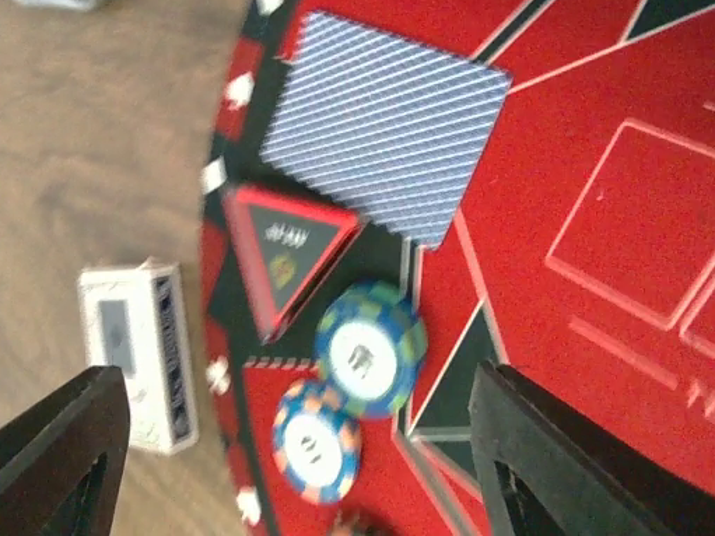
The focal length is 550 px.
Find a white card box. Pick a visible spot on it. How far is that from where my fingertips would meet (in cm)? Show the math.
Where the fingertips would meet: pixel (298, 397), depth: about 9.5 cm
White card box: pixel (142, 354), depth: about 26.8 cm
Forward = object depth - fingertip depth = 26.8 - 9.5 = 17.3 cm
Right of the fingertips: about -7.4 cm
Down from the fingertips: about 4.2 cm
Straight-line distance = sqrt(forward^2 + right^2 + down^2) = sqrt(17.3^2 + (-7.4)^2 + 4.2^2) = 19.3 cm
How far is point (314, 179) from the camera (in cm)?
21.6
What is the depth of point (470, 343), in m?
0.180
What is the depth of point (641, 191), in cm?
14.7
